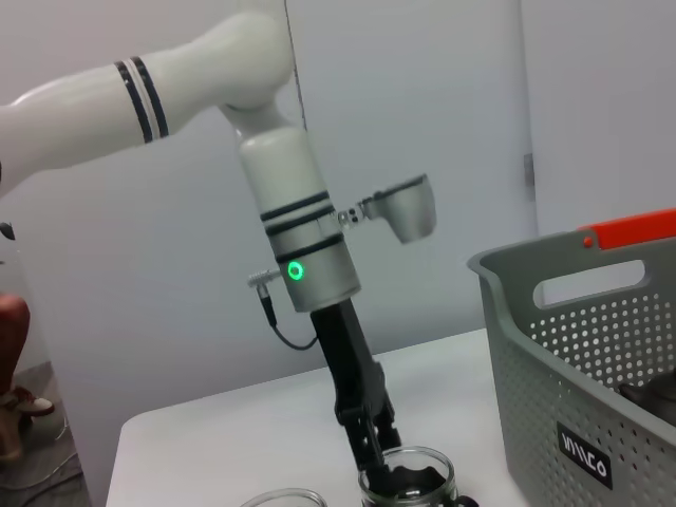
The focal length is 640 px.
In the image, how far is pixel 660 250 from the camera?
0.58 meters

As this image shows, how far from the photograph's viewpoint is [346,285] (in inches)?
19.31

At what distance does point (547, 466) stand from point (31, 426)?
259.2cm

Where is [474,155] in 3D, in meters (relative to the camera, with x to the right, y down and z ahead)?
(0.179, -0.138, 0.885)

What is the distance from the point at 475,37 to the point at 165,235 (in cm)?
49.0

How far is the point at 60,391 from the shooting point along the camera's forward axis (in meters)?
0.92

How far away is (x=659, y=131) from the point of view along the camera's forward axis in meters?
0.65

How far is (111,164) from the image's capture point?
84.1cm

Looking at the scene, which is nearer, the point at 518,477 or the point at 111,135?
the point at 111,135

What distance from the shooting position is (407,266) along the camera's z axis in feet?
3.00

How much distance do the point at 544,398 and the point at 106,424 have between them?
0.70 metres

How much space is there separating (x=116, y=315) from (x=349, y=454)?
429 millimetres

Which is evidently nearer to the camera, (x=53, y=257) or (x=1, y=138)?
(x=1, y=138)

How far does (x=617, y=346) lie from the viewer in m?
0.59

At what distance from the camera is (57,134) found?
1.397 ft

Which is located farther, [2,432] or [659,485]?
[2,432]

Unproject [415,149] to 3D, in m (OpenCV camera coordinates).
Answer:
(0.096, -0.146, 0.876)

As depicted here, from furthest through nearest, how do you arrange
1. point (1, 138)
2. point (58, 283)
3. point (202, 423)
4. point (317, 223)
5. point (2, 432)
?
point (2, 432)
point (58, 283)
point (202, 423)
point (317, 223)
point (1, 138)

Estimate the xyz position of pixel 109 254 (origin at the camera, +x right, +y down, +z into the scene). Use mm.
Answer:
(-318, -2, 869)

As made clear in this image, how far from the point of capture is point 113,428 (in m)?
0.93

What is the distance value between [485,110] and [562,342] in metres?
0.40

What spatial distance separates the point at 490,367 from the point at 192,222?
0.43 metres

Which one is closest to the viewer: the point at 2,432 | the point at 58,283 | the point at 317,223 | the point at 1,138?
the point at 1,138
